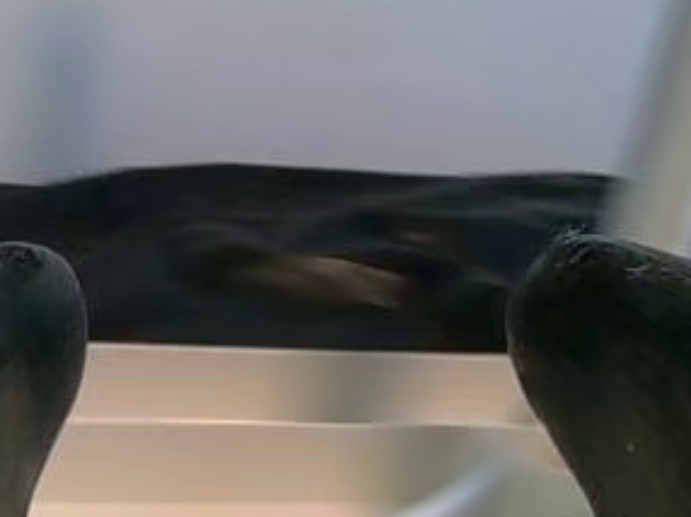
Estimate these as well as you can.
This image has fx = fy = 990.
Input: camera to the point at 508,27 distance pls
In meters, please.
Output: 0.818 m
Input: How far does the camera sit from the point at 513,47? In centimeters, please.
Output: 82.6 cm
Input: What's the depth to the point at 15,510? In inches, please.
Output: 3.1 in
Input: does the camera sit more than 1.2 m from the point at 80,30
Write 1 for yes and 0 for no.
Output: 0
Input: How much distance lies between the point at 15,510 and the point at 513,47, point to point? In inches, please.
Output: 31.1 in
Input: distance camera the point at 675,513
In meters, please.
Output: 0.077 m
